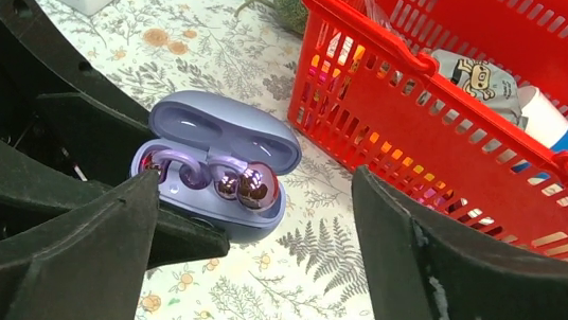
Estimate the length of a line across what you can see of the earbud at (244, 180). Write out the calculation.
True size ≈ 2.9 cm
Endpoints: (208, 164), (278, 195)
Apparent size = √((278 − 208)² + (195 − 164)²) = 77 px
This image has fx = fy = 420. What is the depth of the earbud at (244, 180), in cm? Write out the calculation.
Distance = focal length × true size ÷ apparent size = 420 × 2.9 ÷ 77 = 15.8 cm
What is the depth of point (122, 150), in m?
0.18
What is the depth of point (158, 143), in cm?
16.6
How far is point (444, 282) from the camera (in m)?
0.08
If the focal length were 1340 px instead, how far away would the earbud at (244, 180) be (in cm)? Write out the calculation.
Distance = focal length × true size ÷ apparent size = 1340 × 2.9 ÷ 77 = 50.5 cm
